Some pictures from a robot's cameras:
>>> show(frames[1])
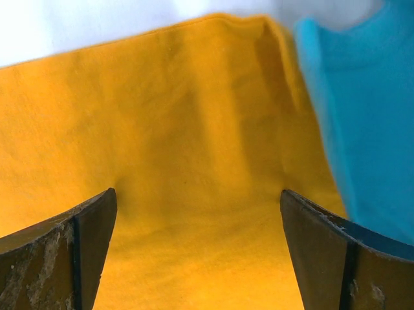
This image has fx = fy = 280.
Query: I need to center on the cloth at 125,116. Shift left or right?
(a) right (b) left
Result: b
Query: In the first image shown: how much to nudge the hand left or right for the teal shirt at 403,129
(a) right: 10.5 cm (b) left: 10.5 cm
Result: a
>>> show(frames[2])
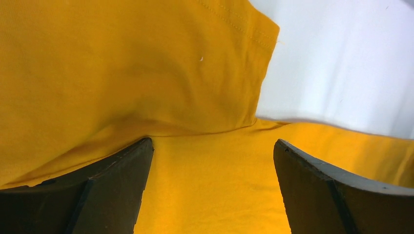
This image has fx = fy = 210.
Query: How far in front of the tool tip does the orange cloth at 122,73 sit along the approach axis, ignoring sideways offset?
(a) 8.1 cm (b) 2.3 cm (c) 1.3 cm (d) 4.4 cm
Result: b
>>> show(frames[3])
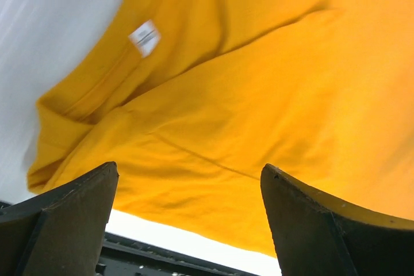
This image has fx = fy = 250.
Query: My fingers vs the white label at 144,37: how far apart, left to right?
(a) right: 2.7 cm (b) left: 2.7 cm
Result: b
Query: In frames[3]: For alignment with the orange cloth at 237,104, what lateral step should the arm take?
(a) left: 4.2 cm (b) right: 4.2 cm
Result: b
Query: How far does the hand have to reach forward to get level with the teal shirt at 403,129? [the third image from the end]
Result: 2.1 cm
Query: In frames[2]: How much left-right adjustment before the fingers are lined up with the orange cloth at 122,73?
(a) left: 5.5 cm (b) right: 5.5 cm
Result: a
